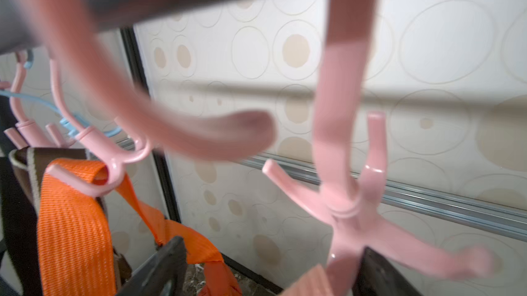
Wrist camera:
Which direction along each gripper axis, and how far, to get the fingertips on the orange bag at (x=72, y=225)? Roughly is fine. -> Left by 13 centimetres; down by 3 centimetres; forward by 4 centimetres.
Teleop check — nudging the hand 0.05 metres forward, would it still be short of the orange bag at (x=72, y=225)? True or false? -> False.
